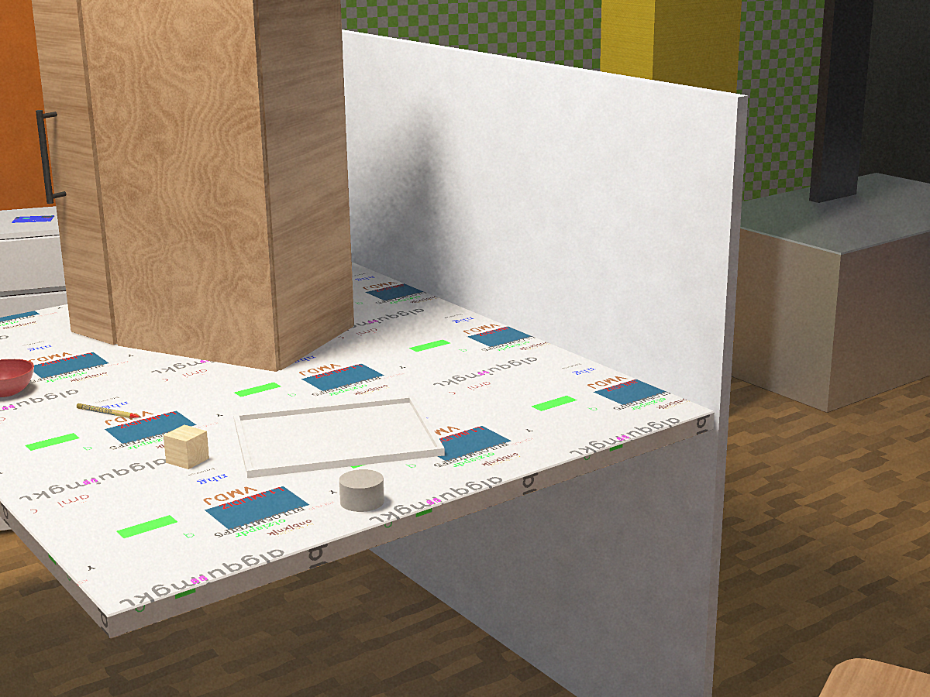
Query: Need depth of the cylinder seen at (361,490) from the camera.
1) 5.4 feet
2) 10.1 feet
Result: 1
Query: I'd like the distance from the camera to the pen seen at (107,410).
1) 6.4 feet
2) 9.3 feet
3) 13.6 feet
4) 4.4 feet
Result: 1
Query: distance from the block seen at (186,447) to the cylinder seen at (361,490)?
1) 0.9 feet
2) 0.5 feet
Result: 1
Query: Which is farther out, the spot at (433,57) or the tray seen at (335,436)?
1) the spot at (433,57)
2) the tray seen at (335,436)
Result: 1
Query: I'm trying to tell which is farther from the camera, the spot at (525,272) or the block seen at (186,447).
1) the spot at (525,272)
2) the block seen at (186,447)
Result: 1
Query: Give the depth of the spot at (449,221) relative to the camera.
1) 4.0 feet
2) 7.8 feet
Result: 2
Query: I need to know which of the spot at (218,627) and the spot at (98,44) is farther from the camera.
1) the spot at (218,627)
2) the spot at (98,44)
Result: 1
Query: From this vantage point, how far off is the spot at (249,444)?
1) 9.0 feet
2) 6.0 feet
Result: 2
